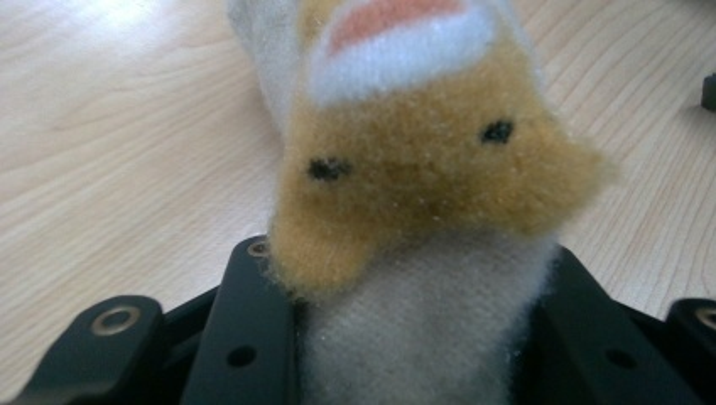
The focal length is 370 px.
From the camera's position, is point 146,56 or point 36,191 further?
point 146,56

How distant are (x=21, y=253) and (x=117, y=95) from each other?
7.1 centimetres

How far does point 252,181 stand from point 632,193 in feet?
0.532

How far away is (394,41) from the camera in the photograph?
0.169 feet

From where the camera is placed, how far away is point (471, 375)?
2.52 inches

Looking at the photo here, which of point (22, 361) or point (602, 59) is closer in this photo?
point (22, 361)

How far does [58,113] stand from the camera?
0.150 metres

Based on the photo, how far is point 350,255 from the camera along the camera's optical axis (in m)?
0.061

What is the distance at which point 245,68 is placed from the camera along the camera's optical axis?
0.165m

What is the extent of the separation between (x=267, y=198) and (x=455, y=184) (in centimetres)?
10.4

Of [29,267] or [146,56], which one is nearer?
[29,267]

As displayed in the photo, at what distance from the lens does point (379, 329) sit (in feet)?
0.203

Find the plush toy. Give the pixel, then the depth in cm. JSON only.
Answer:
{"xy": [423, 169], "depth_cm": 5.3}

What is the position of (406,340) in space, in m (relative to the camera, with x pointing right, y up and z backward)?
(0.008, -0.023, -0.062)

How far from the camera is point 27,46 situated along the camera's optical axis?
16.0 centimetres

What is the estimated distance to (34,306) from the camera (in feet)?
0.412

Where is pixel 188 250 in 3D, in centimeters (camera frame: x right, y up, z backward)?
(-6.3, -1.8, -13.6)
